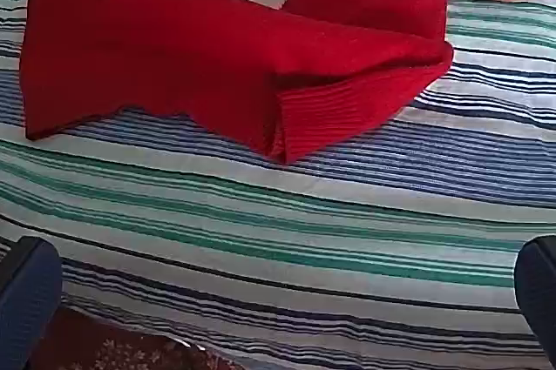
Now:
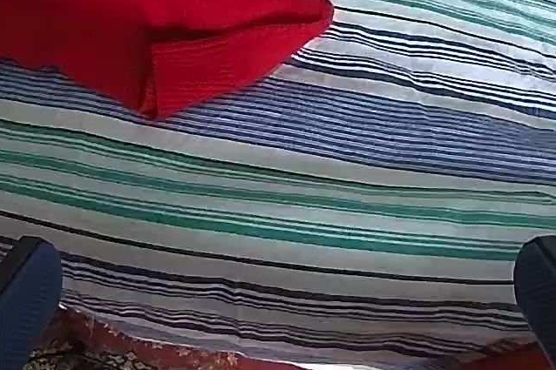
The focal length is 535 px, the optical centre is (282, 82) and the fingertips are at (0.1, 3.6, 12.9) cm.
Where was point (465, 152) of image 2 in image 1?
out of view
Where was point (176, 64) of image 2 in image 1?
[303, 110]
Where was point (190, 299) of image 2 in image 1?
[315, 335]
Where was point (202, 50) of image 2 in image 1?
[328, 95]
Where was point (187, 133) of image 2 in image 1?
[316, 176]
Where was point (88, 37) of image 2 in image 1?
[216, 86]
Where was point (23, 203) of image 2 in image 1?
[155, 244]
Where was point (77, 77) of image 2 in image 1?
[205, 124]
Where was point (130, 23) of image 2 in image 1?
[256, 71]
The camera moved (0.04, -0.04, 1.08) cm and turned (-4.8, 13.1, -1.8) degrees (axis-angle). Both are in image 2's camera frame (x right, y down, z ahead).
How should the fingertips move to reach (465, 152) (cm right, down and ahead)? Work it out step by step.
In image 1: out of view, so can't triangulate
Depth by eye ≈ 32.5 cm
Right of the camera ≈ 11.7 cm
Down from the camera ≈ 4.5 cm
From the fingertips = (right, down, depth) − fingertips = (11.7, 4.5, 32.5) − (0.1, 3.6, 12.9) = (11.6, 0.9, 19.6) cm
Between the fingers? no
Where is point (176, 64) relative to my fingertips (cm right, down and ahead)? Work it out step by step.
In image 1: (303, 110)
Lens distortion: small
Without the rotation = (303, 110) rotated by (4.8, -13.1, 1.8) degrees = (179, 64)
Disparity in x = 179 − 176 = 3 px, too small to triangulate
Depth by eye ≈ 31.9 cm
Right of the camera = (x − centre x) × depth / focal length = (176 − 282) × 31.9 / 535 = -6.3 cm
Down from the camera = (y − centre y) × depth / focal length = (64 − 82) × 31.9 / 535 = -1.1 cm
From the fingertips = (right, down, depth) − fingertips = (-6.3, -1.1, 31.9) − (0.1, 3.6, 12.9) = (-6.4, -4.7, 19.0) cm
Between the fingers? no
